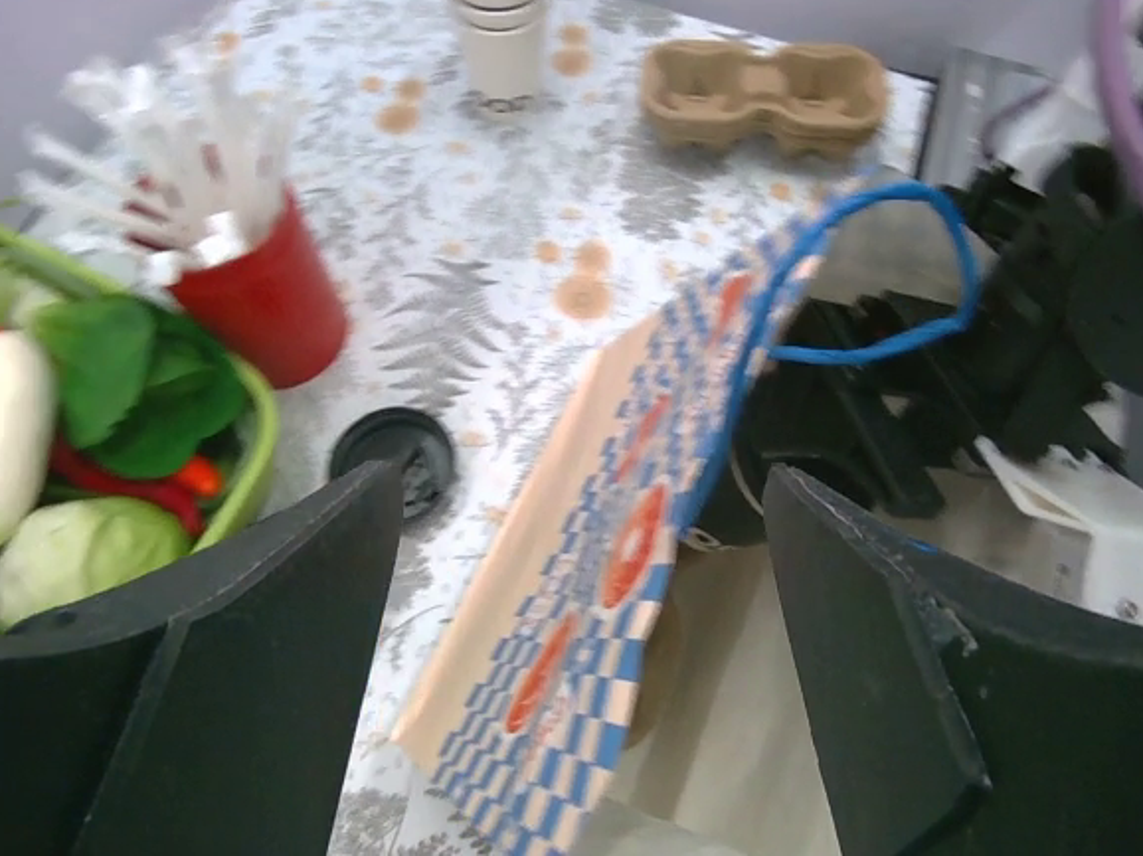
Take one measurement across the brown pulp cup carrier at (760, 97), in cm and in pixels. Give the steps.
Real size ≈ 21.3 cm
Edges: (641, 94), (886, 102)
Apparent size = √((886 - 641)² + (102 - 94)²) = 245 px
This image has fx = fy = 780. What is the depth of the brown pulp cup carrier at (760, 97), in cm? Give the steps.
Distance = focal length × real size / apparent size = 780 × 21.3 / 245 = 67.8 cm
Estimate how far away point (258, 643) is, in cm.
8.8
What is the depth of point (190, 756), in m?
0.07
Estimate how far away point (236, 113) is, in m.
0.44
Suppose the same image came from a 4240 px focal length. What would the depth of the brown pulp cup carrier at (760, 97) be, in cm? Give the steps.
Distance = focal length × real size / apparent size = 4240 × 21.3 / 245 = 368.6 cm
